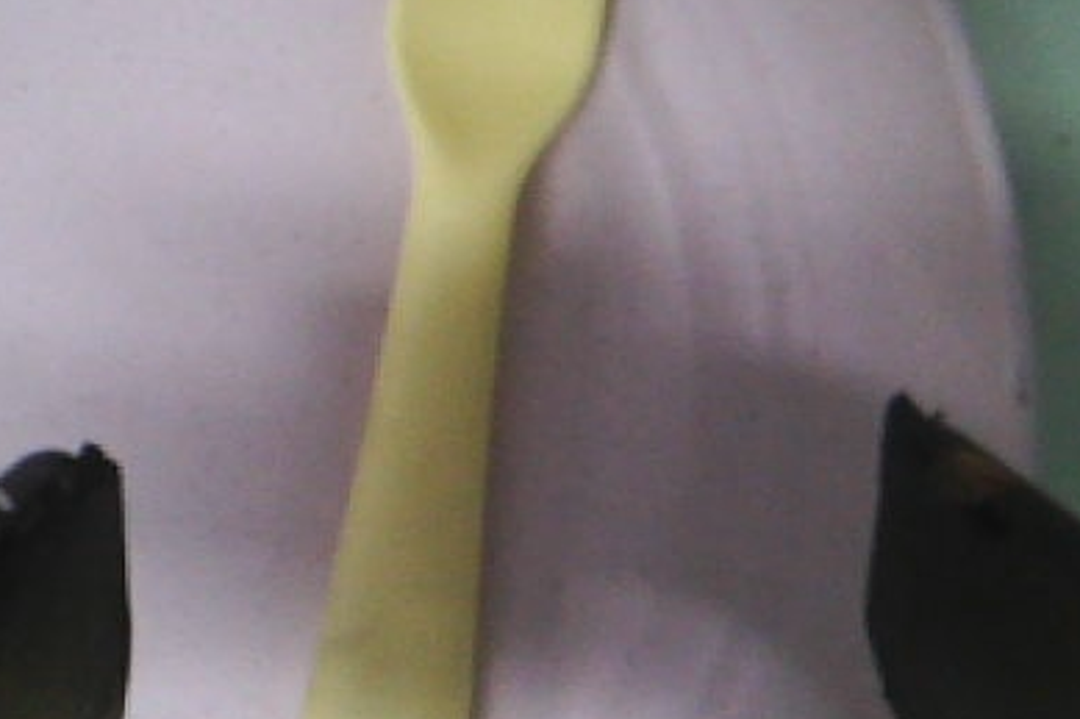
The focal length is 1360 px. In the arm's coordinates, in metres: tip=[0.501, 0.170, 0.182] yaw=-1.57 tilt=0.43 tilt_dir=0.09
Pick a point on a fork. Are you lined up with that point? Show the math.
Fork: pixel (467, 287)
Going straight down, the gripper lands at: (512, 454)
Offset right in the image ≈ -0.004 m
Offset up in the image ≈ 0.020 m
Image right, in the arm's axes = (cos(yaw), sin(yaw)) = (cos(-1.57), sin(-1.57)) = (0.001, -1.000)
Image up, in the arm's axes = (-sin(yaw), cos(yaw)) = (1.000, 0.001)
Move = offset right * image right + offset up * image up = -0.004 * (0.001, -1.000) + 0.020 * (1.000, 0.001) = (0.020, 0.004) m
New position = tip + move = (0.501, 0.170) + (0.020, 0.004) = (0.521, 0.174) m
Length of the move = sqrt(0.020^2 + 0.004^2) = 0.02040 m
Lined up (within 0.02 m)? 0.02040 >= 0.02, so no
